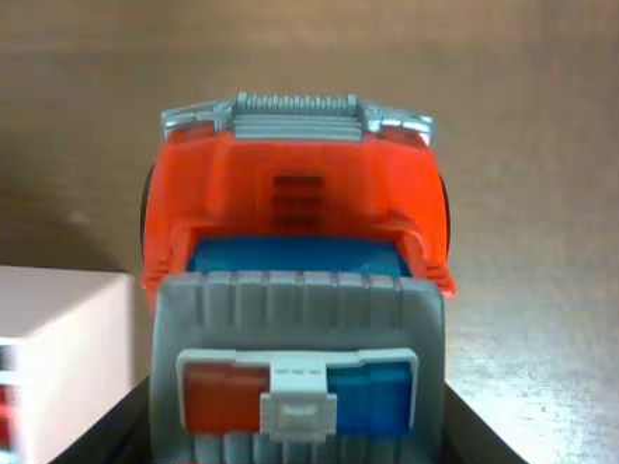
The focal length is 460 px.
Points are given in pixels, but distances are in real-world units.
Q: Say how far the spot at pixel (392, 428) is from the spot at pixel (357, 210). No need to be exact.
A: 4 centimeters
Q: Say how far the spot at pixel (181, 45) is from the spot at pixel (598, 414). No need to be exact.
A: 31 centimeters
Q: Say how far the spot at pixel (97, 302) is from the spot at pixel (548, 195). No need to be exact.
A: 24 centimeters
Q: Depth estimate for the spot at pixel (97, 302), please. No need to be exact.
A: 23 centimeters
